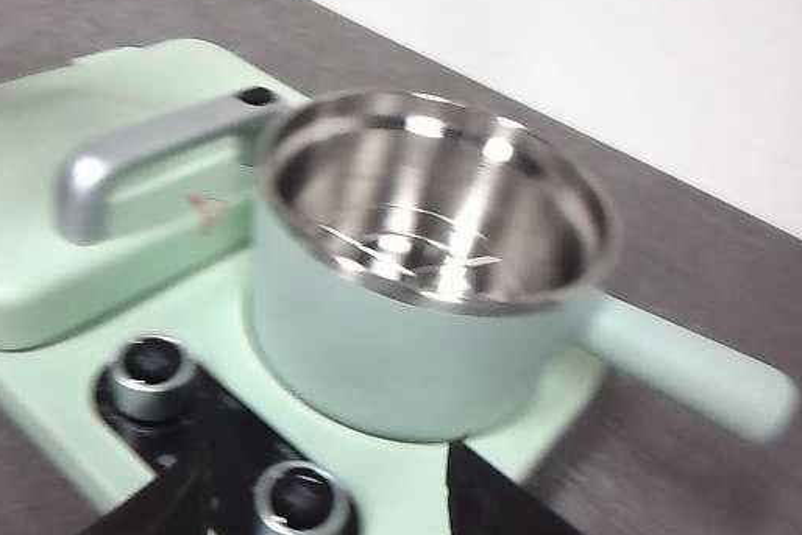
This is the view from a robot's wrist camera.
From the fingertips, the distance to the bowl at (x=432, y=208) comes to 0.26 m.
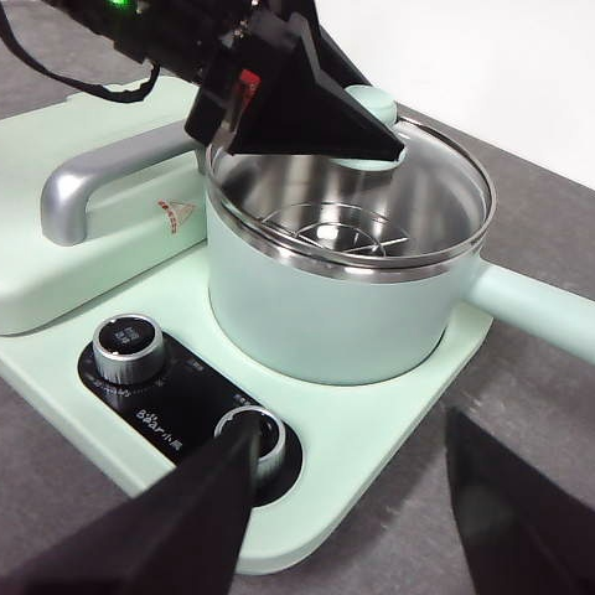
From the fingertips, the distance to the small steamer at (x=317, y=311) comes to 0.15 m.
